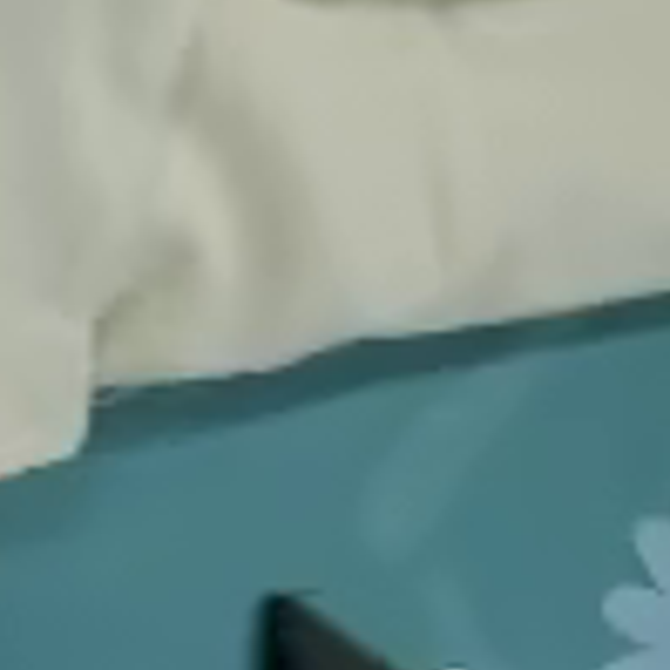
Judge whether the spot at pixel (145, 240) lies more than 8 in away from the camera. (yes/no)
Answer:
Yes
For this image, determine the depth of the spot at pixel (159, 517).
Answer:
About 33 cm
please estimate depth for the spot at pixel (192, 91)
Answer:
About 32 cm
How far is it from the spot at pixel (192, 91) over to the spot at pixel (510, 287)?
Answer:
About 10 cm
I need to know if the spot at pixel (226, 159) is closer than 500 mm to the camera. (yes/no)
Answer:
Yes
